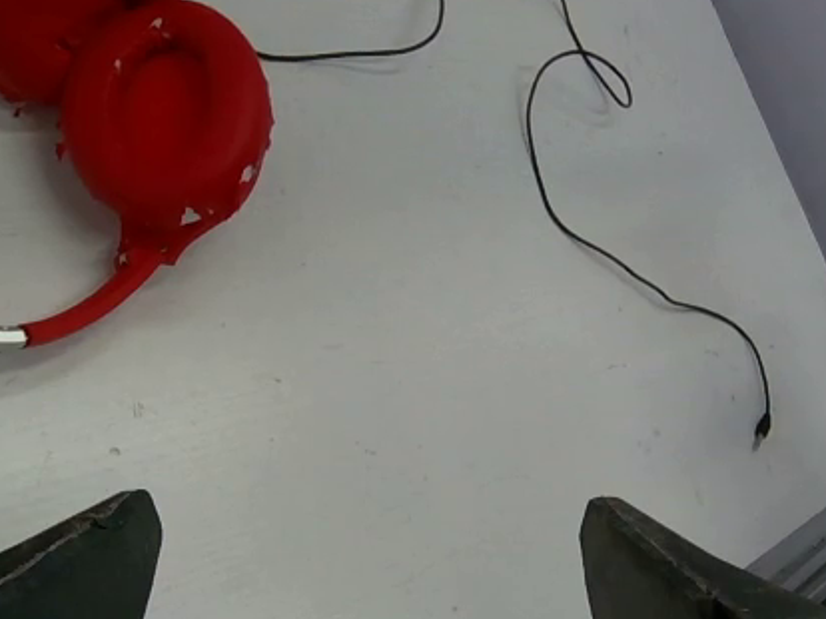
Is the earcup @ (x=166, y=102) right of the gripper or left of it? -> left
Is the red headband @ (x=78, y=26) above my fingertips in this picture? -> Yes.
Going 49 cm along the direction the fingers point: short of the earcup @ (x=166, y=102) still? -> No.
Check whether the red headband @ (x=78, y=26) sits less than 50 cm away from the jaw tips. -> Yes.
